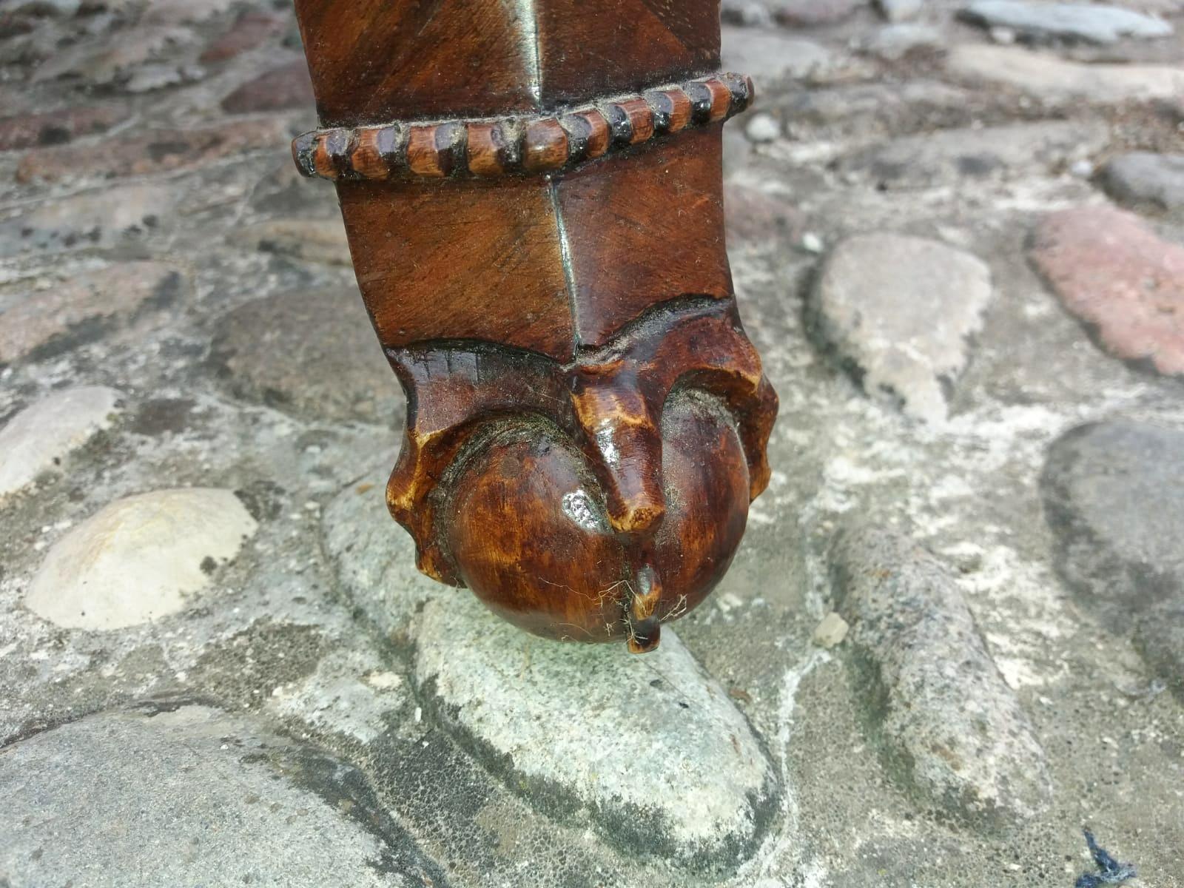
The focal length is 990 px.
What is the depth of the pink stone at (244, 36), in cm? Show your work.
Edge pixels: (206, 65), (267, 13)
Actual size ≈ 6.6 cm
Size in the image = √((267 - 206)² + (65 - 13)²) = 80 px
Distance = focal length · actual size / size in the image = 990 · 6.6 / 80 = 81.7 cm
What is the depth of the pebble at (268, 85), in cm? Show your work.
Edge pixels: (221, 103), (310, 80)
Actual size ≈ 6.4 cm
Size in the image = √((310 - 221)² + (103 - 80)²) = 92 px
Distance = focal length · actual size / size in the image = 990 · 6.4 / 92 = 68.9 cm
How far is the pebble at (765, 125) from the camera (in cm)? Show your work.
Edge pixels: (745, 129), (781, 129)
Actual size ≈ 2.3 cm
Size in the image = 781 - 745 = 36 px
Distance = focal length · actual size / size in the image = 990 · 2.3 / 36 = 63.2 cm
